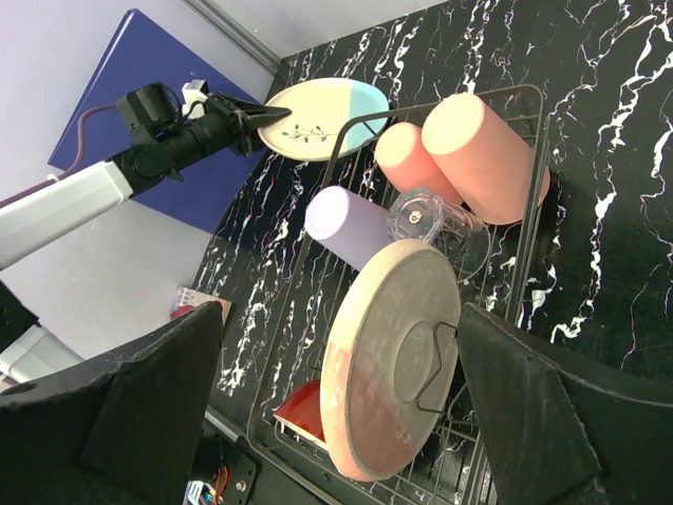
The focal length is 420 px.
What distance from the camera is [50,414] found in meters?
0.063

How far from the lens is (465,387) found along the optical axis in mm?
425

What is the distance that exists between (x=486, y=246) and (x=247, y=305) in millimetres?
428

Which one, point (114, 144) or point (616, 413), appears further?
point (114, 144)

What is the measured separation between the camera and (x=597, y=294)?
37.6 centimetres

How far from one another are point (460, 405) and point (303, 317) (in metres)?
0.270

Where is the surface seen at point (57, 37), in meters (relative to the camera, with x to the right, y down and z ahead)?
(-0.458, -0.353, 0.680)

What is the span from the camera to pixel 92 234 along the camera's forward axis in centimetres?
75.1

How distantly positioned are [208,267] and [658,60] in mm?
766

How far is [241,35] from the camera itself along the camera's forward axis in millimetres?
883

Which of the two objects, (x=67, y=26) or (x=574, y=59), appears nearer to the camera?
(x=574, y=59)

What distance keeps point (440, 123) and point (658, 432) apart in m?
0.345

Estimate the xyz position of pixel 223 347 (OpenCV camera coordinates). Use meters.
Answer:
(-0.198, 0.166, 0.725)

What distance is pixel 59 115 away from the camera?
69.5cm

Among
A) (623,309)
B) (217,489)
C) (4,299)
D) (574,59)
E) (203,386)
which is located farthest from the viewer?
(217,489)

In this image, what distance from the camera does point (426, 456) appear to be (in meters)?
0.427

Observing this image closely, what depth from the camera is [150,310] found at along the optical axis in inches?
33.22

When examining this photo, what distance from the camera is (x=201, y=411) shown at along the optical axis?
127mm

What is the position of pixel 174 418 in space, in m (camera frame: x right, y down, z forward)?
(-0.043, 0.044, 0.108)

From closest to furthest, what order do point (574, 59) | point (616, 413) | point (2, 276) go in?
point (616, 413) → point (574, 59) → point (2, 276)

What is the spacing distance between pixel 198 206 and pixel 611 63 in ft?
2.324

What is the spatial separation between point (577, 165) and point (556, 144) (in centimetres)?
3.8
